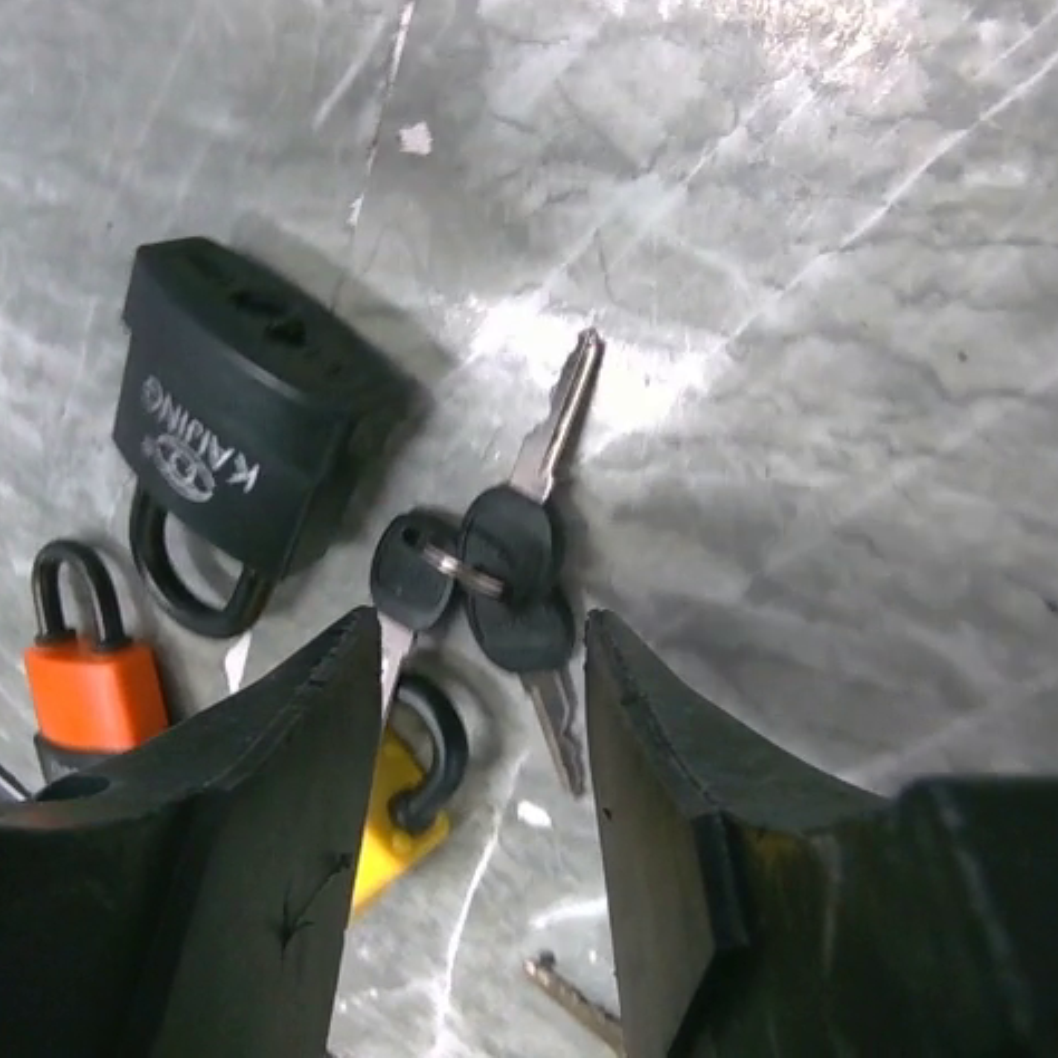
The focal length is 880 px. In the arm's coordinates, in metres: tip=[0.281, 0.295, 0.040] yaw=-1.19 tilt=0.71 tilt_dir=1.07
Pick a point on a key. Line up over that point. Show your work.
Key: pixel (530, 643)
Where the gripper would land: (534, 586)
Gap right in the picture: about -0.002 m
Gap up in the picture: about -0.014 m
Picture right, in the arm's axes = (cos(yaw), sin(yaw)) = (cos(-1.19), sin(-1.19)) = (0.372, -0.928)
Picture up, in the arm's axes = (-sin(yaw), cos(yaw)) = (0.928, 0.372)
Move = gap right * picture right + gap up * picture up = -0.002 * (0.372, -0.928) + (-0.014) * (0.928, 0.372) = (-0.014, -0.003) m
Target = tip + move = (0.281, 0.295) + (-0.014, -0.003) = (0.267, 0.292) m
Length of the move = sqrt((-0.014)^2 + (-0.003)^2) = 0.014 m
Already lined up (within 0.02 m)? 0.014 < 0.02, so yes
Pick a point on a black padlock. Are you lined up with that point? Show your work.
Black padlock: pixel (257, 405)
Where the gripper would land: (534, 586)
Gap right in the picture: about -0.047 m
Gap up in the picture: about 0.033 m
Picture right, in the arm's axes = (cos(yaw), sin(yaw)) = (cos(-1.19), sin(-1.19)) = (0.372, -0.928)
Picture up, in the arm's axes = (-sin(yaw), cos(yaw)) = (0.928, 0.372)
Move = gap right * picture right + gap up * picture up = -0.047 * (0.372, -0.928) + 0.033 * (0.928, 0.372) = (0.013, 0.056) m
Target = tip + move = (0.281, 0.295) + (0.013, 0.056) = (0.294, 0.351) m
Length of the move = sqrt(0.013^2 + 0.056^2) = 0.057 m
Lined up (within 0.02 m)? 0.057 >= 0.02, so no
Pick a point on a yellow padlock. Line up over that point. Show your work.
Yellow padlock: pixel (405, 824)
Where the gripper would land: (534, 586)
Gap right in the picture: about -0.027 m
Gap up in the picture: about -0.059 m
Picture right, in the arm's axes = (cos(yaw), sin(yaw)) = (cos(-1.19), sin(-1.19)) = (0.372, -0.928)
Picture up, in the arm's axes = (-sin(yaw), cos(yaw)) = (0.928, 0.372)
Move = gap right * picture right + gap up * picture up = -0.027 * (0.372, -0.928) + (-0.059) * (0.928, 0.372) = (-0.065, 0.003) m
Target = tip + move = (0.281, 0.295) + (-0.065, 0.003) = (0.216, 0.298) m
Length of the move = sqrt((-0.065)^2 + 0.003^2) = 0.065 m
Already lined up (within 0.02 m)? 0.065 >= 0.02, so no
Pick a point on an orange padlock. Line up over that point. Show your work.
Orange padlock: pixel (99, 701)
Where the gripper would land: (534, 586)
Gap right in the picture: about -0.125 m
Gap up in the picture: about -0.057 m
Picture right, in the arm's axes = (cos(yaw), sin(yaw)) = (cos(-1.19), sin(-1.19)) = (0.372, -0.928)
Picture up, in the arm's axes = (-sin(yaw), cos(yaw)) = (0.928, 0.372)
Move = gap right * picture right + gap up * picture up = -0.125 * (0.372, -0.928) + (-0.057) * (0.928, 0.372) = (-0.099, 0.095) m
Target = tip + move = (0.281, 0.295) + (-0.099, 0.095) = (0.182, 0.390) m
Length of the move = sqrt((-0.099)^2 + 0.095^2) = 0.137 m
Already lined up (within 0.02 m)? 0.137 >= 0.02, so no
